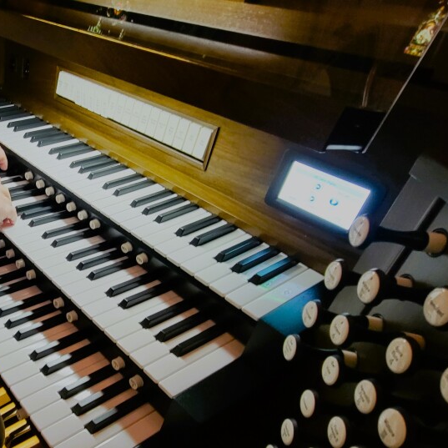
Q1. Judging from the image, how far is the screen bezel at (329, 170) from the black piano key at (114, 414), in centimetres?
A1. 42.6

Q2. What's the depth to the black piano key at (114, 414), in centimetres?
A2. 62.5

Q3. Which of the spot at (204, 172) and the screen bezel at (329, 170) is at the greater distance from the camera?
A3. spot at (204, 172)

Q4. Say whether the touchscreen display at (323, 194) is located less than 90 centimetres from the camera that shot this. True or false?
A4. True.

